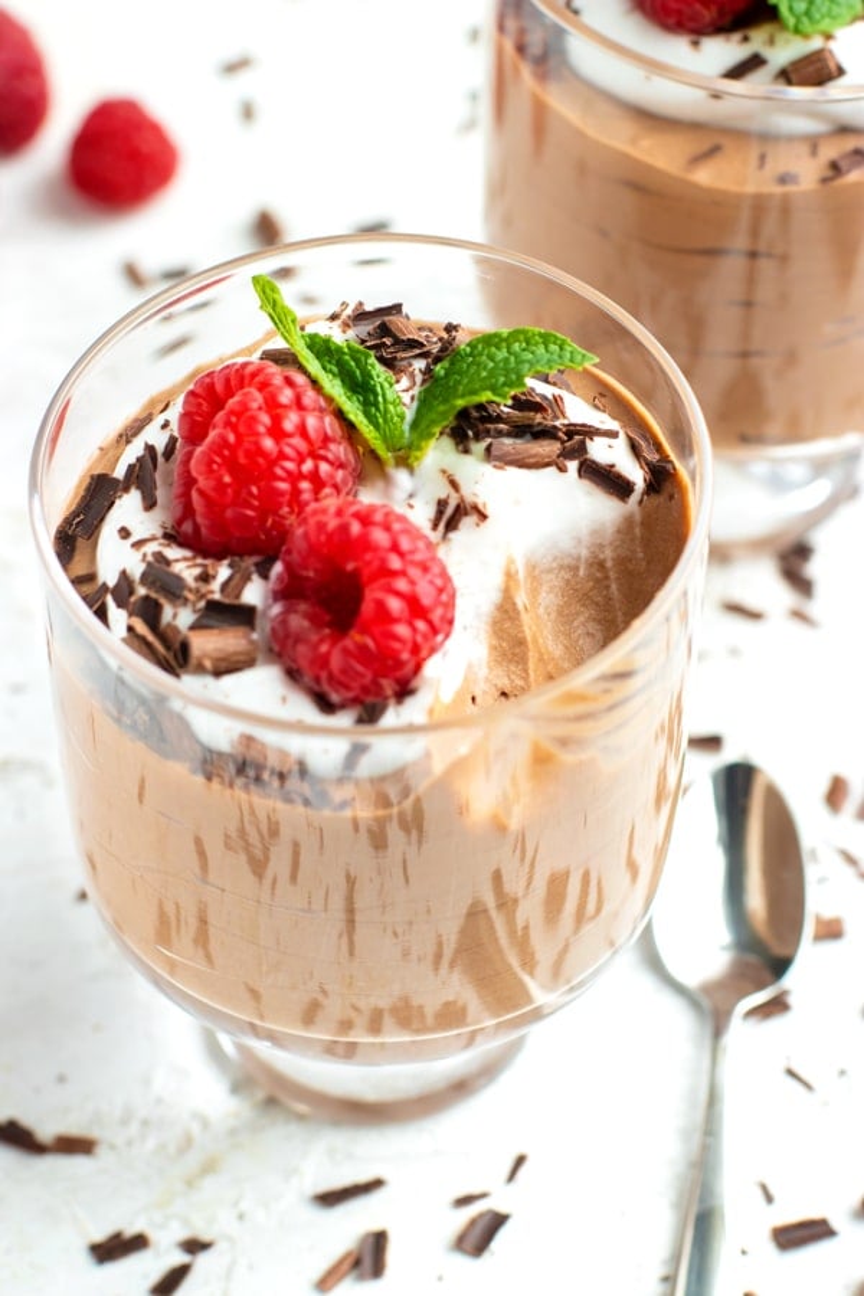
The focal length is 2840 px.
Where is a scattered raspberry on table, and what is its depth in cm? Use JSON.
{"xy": [121, 154], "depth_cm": 50.9}
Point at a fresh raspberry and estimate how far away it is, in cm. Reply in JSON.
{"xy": [357, 601], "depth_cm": 31.5}
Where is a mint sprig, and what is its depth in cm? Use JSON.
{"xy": [437, 396], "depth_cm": 34.1}
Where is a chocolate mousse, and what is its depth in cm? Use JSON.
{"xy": [405, 788], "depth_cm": 31.0}
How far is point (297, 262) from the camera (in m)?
0.365
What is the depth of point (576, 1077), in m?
0.394
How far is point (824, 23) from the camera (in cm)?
39.8
